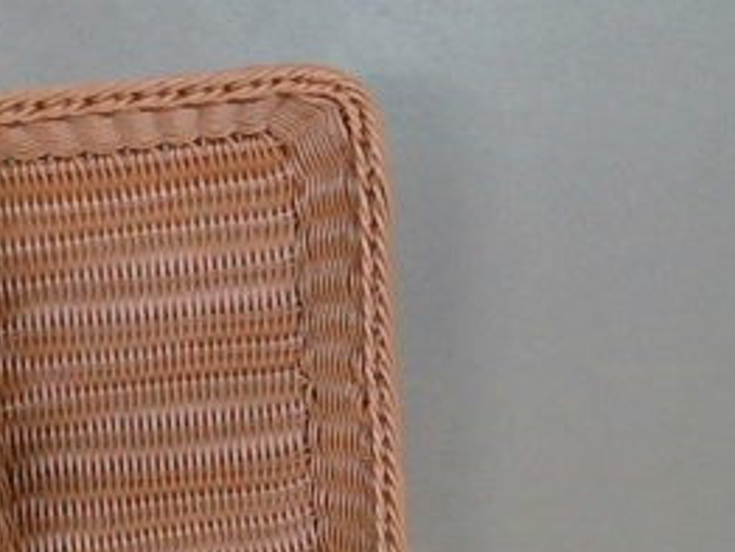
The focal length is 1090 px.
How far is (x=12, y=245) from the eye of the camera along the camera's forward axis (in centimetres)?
57.1

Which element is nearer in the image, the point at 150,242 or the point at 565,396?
the point at 150,242

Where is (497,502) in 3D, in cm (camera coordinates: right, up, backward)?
(7.3, -13.1, -64.5)

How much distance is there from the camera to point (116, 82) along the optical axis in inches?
20.55

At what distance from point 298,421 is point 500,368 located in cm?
11.8

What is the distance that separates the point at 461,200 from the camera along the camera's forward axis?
61.8cm

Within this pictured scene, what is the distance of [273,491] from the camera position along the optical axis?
2.027 ft

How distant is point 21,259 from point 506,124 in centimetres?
27.5

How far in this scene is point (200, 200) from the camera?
1.929 feet

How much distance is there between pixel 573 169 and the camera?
628mm

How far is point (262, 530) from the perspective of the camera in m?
0.620

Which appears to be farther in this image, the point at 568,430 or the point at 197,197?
the point at 568,430

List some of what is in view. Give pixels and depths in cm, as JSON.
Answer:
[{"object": "basket", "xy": [155, 399], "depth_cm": 59.7}]

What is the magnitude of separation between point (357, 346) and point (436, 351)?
75 mm

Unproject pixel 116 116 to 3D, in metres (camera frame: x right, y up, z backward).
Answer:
(-0.128, 0.082, -0.547)

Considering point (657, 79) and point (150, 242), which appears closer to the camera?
point (150, 242)

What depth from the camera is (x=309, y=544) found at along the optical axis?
62.6 cm

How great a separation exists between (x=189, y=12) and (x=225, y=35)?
0.023 meters
